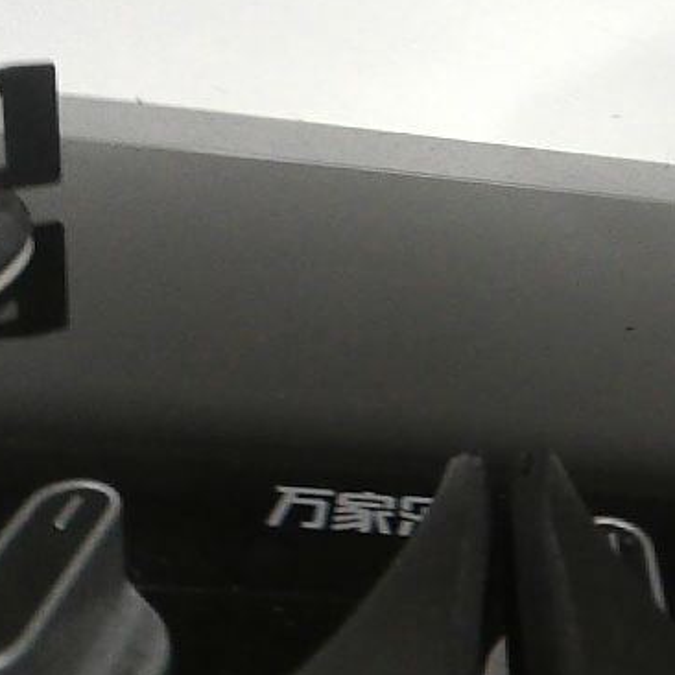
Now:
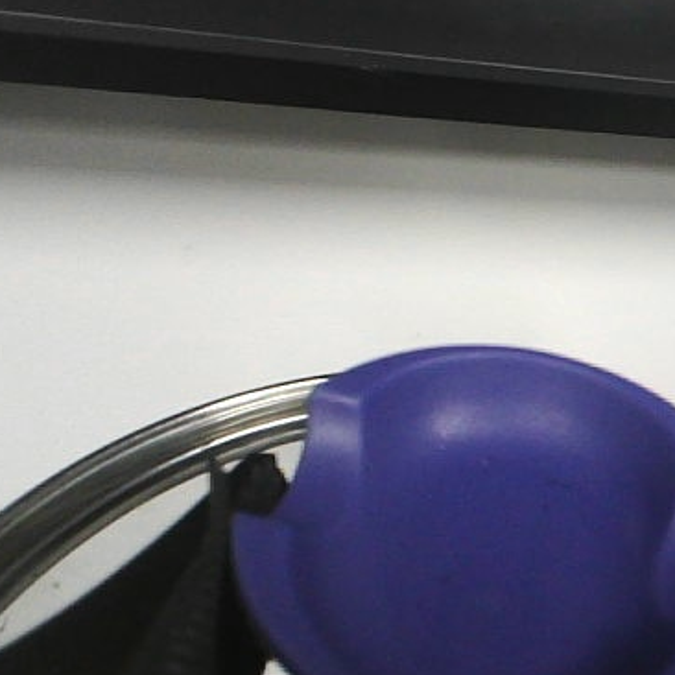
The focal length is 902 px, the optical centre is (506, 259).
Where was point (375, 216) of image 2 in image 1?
out of view
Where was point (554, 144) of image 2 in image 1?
out of view
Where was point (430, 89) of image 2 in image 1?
out of view
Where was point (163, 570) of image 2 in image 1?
on the gripper
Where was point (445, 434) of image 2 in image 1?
out of view
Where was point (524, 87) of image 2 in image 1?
out of view
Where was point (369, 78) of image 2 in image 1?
out of view
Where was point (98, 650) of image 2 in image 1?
on the gripper
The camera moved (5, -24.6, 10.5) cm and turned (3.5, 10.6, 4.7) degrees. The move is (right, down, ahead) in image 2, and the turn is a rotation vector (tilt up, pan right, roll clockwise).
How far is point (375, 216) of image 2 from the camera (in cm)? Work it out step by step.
Same point in image 1: out of view, so can't triangulate
Depth ≈ 40.0 cm
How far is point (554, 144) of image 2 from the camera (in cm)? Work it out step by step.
Same point in image 1: out of view, so can't triangulate
Depth ≈ 41.2 cm
